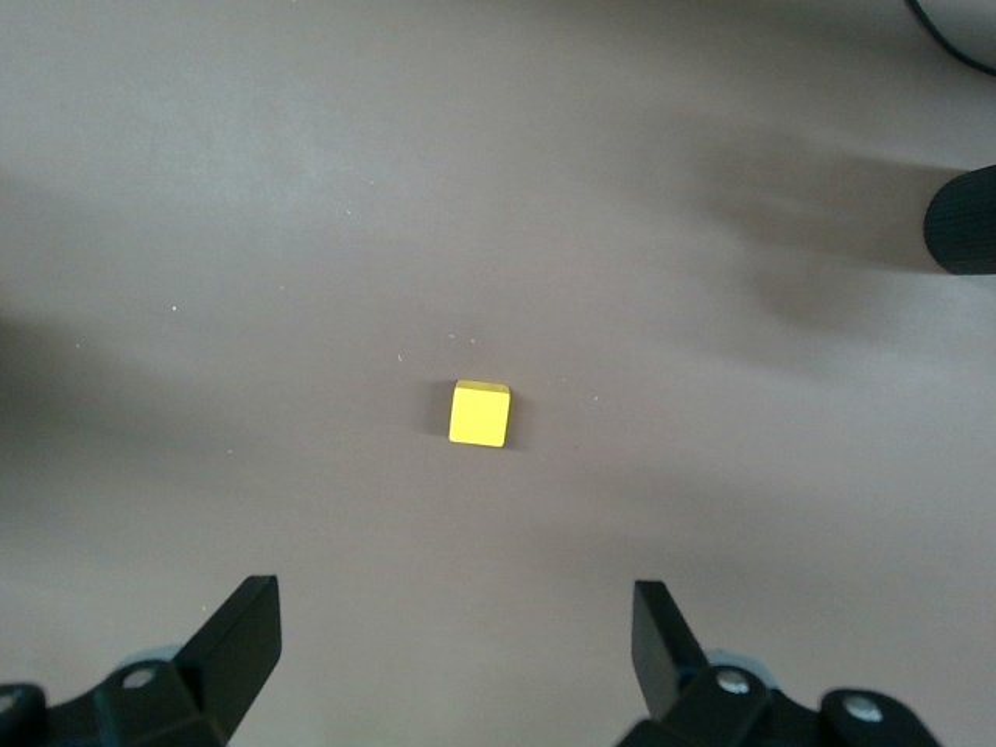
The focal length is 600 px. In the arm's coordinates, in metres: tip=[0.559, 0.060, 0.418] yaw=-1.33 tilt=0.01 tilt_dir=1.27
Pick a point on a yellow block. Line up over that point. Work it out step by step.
Yellow block: at (478, 419)
Spot straight below the gripper: (488, 397)
Gap right in the image: about -0.009 m
Gap up in the image: about -0.020 m
Image right, in the arm's axes = (cos(yaw), sin(yaw)) = (cos(-1.33), sin(-1.33)) = (0.238, -0.971)
Image up, in the arm's axes = (-sin(yaw), cos(yaw)) = (0.971, 0.238)
Move = gap right * image right + gap up * image up = -0.009 * (0.238, -0.971) + (-0.020) * (0.971, 0.238) = (-0.022, 0.004) m
Goal = tip + move = (0.559, 0.060) + (-0.022, 0.004) = (0.537, 0.064) m
Distance to move = sqrt((-0.022)^2 + 0.004^2) = 0.022 m
Lined up before the move (within 0.02 m)? 0.022 >= 0.02, so no
